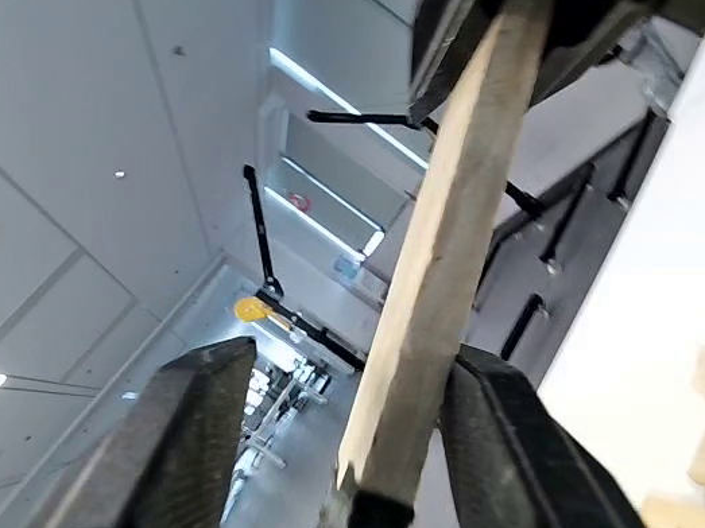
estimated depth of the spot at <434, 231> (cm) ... 8.9
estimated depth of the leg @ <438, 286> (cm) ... 8.8
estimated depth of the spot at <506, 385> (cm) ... 6.9
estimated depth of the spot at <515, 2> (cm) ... 9.3
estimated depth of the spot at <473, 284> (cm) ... 8.9
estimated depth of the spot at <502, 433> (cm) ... 6.0
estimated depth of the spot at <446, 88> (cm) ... 11.7
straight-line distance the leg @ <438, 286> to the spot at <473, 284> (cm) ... 0.8
